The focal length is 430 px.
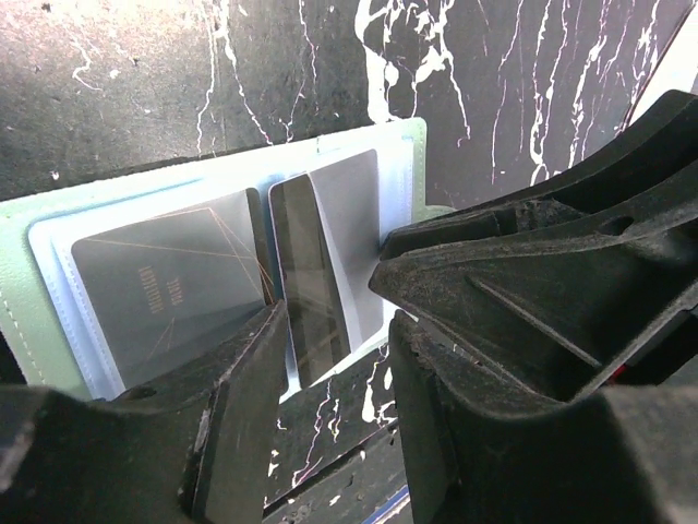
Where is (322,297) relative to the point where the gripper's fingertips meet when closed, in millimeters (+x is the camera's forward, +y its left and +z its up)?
(19, 6, 6)

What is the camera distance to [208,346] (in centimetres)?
13.8

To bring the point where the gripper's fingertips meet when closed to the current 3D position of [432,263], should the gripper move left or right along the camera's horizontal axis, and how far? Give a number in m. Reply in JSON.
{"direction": "right", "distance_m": 0.033}

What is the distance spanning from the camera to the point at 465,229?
16.7 cm

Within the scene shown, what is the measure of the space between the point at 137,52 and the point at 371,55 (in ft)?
0.272

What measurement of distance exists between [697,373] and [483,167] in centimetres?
13.8

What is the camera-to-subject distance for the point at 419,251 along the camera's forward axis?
151 mm

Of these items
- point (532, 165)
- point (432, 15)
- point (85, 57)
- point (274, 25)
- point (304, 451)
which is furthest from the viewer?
point (532, 165)

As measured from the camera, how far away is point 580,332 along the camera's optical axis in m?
0.137

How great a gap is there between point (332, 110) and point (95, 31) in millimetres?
76

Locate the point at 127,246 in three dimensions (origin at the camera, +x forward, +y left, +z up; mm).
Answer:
(111, 56, 5)

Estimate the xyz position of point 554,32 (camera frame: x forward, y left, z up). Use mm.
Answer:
(232, -117, 128)

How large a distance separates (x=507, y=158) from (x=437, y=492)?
21.1 centimetres

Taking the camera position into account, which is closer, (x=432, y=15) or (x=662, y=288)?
(x=662, y=288)

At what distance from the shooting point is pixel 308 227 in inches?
6.08

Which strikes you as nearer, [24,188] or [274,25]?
[24,188]

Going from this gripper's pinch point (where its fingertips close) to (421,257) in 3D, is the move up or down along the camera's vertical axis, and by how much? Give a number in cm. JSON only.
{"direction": "up", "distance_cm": 2.2}

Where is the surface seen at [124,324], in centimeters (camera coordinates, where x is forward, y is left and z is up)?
(11.7, 6.0, -1.6)

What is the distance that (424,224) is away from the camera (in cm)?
17.5

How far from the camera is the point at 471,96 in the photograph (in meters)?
0.202

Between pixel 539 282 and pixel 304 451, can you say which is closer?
pixel 539 282

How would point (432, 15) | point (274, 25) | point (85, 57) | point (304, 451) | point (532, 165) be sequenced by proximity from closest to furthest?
point (85, 57) → point (274, 25) → point (432, 15) → point (304, 451) → point (532, 165)

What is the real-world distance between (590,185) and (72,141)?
0.165 m

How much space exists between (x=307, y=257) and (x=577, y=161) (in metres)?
0.244

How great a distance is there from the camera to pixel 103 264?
0.108 meters

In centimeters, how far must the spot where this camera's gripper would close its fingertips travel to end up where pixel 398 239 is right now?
4.8

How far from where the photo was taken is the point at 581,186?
15.5cm
